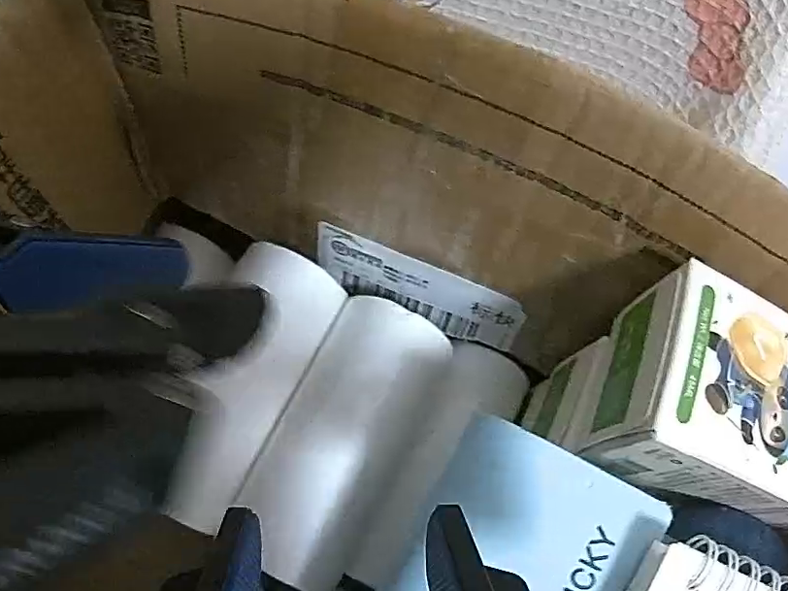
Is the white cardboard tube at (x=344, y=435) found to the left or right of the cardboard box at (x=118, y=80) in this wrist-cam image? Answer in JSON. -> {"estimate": "right"}
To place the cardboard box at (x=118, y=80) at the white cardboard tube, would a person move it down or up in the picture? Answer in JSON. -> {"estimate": "down"}
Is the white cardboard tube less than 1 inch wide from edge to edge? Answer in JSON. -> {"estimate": false}
